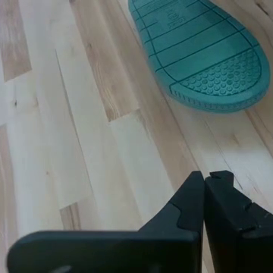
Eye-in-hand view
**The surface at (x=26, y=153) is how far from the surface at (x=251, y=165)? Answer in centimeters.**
About 28.4 cm apart.

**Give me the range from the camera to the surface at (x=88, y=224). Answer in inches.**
Somewhere near 11.3 in.

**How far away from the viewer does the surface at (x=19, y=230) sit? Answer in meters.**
Somewhere near 0.313 m.

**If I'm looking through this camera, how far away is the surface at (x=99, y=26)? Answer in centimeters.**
The camera is 40.4 cm from the surface at (x=99, y=26).

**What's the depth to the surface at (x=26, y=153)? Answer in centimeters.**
About 35.3 cm from the camera.

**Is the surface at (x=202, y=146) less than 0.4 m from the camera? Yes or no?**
yes

